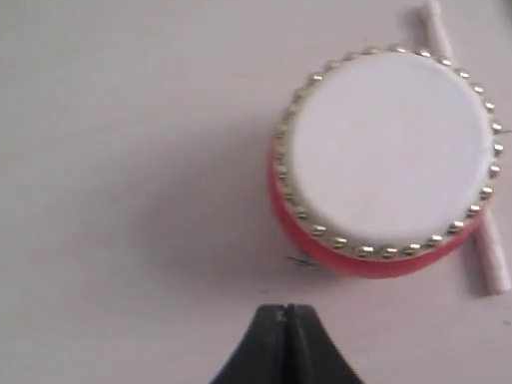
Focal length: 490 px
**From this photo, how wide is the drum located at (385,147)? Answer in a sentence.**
For the drum located at (385,147), the width is 11.4 cm.

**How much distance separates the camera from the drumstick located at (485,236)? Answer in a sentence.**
Seen from the camera, the drumstick located at (485,236) lies at a depth of 35.1 cm.

